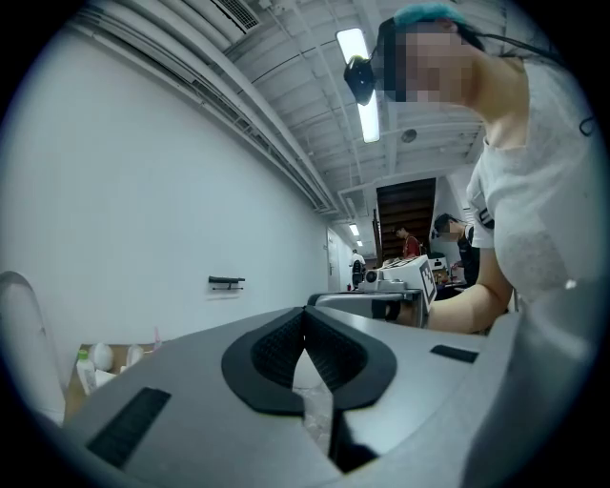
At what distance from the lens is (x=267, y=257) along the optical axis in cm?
170.2

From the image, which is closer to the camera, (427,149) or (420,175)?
(427,149)

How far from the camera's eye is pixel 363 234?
181.11 inches

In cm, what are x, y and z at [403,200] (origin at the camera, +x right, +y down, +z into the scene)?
(233.9, -101.7, 298.1)

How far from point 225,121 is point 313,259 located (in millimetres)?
2576

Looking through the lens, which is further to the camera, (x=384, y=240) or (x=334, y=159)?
(x=384, y=240)

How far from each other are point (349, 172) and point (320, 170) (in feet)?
1.842

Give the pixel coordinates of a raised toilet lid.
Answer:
(16,328)

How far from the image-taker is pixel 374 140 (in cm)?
149.4

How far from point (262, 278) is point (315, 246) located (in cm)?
166.3

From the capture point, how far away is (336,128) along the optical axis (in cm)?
170.7

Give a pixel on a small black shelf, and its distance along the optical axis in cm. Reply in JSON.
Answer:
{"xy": [226, 280], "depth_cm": 111.3}

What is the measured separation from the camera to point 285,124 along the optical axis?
164.3 cm

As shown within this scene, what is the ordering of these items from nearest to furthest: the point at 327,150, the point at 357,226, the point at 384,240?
the point at 327,150 → the point at 384,240 → the point at 357,226

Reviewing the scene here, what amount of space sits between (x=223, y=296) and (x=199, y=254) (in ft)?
1.366

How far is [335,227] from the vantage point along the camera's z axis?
172.82 inches

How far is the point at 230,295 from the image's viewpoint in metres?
1.163

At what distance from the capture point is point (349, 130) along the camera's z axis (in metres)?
1.522

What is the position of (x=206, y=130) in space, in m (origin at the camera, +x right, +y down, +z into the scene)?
(-0.977, -1.115, 1.027)

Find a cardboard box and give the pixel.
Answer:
[71, 392]
